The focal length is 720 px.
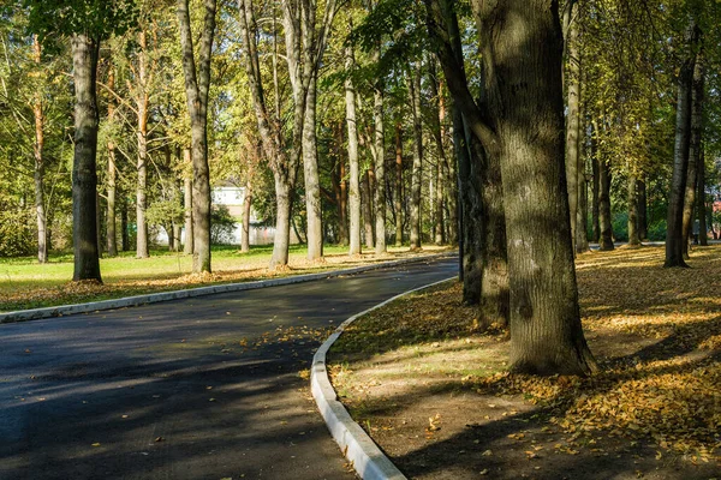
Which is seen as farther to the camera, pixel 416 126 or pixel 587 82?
pixel 416 126

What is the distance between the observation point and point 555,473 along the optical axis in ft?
15.1

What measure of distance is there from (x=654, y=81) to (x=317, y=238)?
55.2ft

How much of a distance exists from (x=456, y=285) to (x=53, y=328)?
9.24 meters

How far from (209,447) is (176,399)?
1717 mm

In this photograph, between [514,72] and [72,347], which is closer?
[514,72]

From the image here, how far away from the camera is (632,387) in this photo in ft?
21.5

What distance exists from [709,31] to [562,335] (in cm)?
1107

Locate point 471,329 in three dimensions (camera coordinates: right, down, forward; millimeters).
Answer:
(1627, 1311, 10492)

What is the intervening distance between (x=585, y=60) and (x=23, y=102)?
904 inches

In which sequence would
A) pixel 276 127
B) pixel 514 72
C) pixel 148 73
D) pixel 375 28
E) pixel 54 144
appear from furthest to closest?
pixel 54 144, pixel 148 73, pixel 276 127, pixel 375 28, pixel 514 72

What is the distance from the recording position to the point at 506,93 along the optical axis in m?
7.05

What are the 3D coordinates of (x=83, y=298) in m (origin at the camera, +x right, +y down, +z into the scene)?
(-6.16, 1.30, 15.94)

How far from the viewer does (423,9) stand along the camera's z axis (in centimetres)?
1205

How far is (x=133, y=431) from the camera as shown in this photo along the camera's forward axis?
593 cm

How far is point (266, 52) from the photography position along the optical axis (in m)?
38.1

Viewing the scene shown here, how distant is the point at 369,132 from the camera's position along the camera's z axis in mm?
45312

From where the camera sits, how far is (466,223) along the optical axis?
12.6 meters

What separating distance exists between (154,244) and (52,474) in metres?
61.2

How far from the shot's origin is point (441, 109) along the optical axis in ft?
134

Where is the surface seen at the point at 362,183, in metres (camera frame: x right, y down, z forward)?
(0.13, -4.03, 50.66)

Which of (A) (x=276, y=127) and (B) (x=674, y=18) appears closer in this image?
(B) (x=674, y=18)

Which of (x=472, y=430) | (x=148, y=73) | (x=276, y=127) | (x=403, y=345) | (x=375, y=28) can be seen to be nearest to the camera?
(x=472, y=430)
